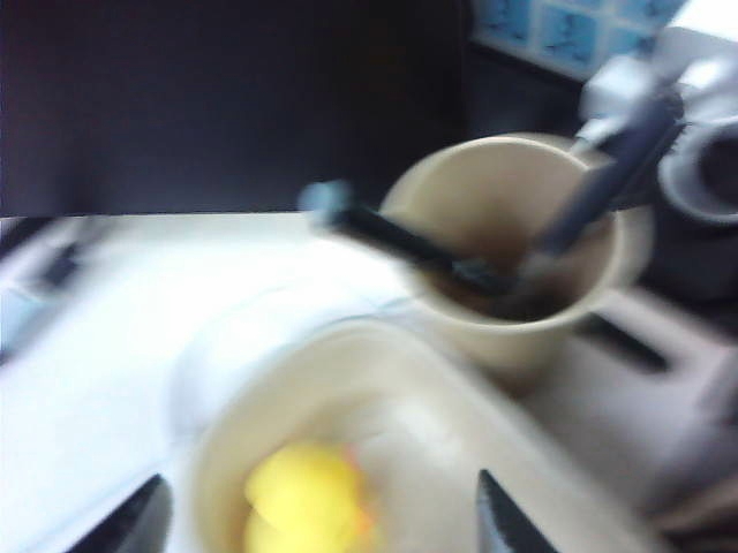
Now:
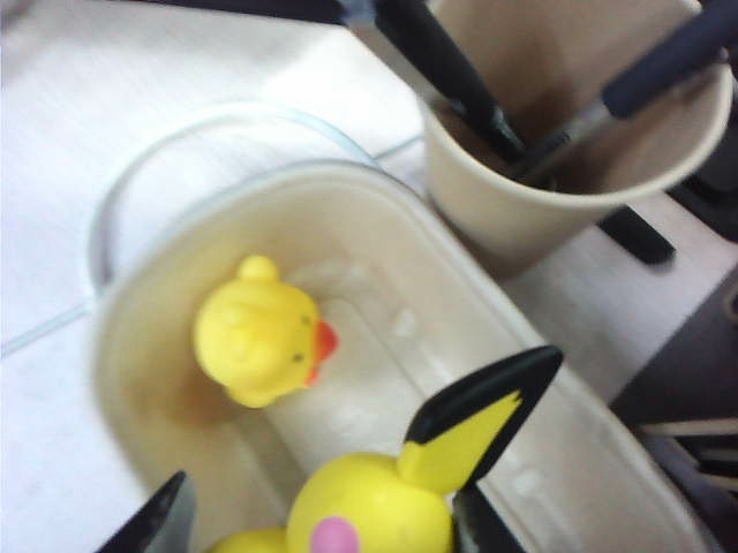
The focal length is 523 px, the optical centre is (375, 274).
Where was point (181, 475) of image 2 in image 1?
on the gripper
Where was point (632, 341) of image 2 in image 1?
[654, 445]
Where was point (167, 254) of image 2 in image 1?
[227, 407]
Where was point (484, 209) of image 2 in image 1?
[466, 341]
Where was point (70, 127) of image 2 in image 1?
[156, 311]
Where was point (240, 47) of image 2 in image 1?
[283, 231]
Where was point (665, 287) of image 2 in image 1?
[678, 388]
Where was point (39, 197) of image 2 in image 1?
[132, 371]
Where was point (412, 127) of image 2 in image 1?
hidden
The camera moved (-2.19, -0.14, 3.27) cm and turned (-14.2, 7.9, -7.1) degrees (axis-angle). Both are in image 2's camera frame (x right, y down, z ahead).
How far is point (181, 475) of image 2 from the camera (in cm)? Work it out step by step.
Same point in image 1: it moves with the camera, so can't triangulate
Depth ≈ 9.1 cm
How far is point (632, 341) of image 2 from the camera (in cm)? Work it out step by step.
Same point in image 1: (654, 445)
Lens distortion: small
With the camera's turn undone = (654, 445) rotated by (14.2, -7.9, 7.1) degrees = (543, 329)
Disparity in x = 543 - 632 = -89 px
Pixels from centre = 543 - 375 = 168 px
Depth = (focal length * move right - pixels from centre * move ahead) / disparity = (523 * (-2.19) - 168 * 3.27) / (-89) = (-1145.37 - 549.36) / (-89) = -1694.73 / (-89) = 19.0 cm
